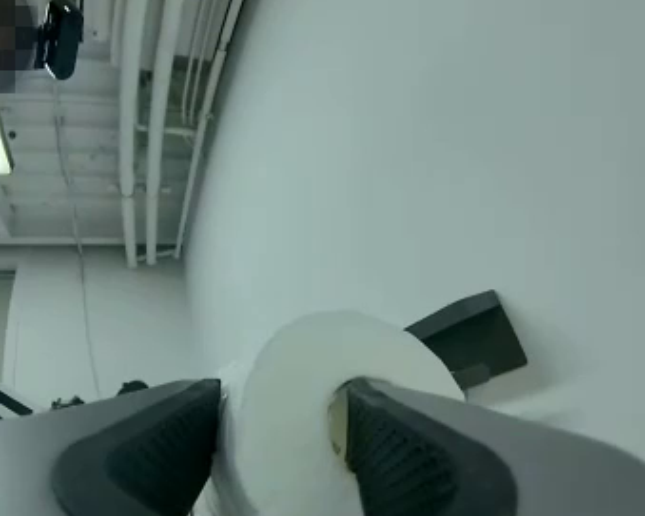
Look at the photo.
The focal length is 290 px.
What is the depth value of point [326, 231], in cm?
66.4 centimetres.
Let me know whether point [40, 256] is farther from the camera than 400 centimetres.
No.
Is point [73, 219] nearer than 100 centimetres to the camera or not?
No.
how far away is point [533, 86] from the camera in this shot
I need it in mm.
279 millimetres.
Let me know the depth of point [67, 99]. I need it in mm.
1239 millimetres.
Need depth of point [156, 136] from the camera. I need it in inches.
54.5 inches.
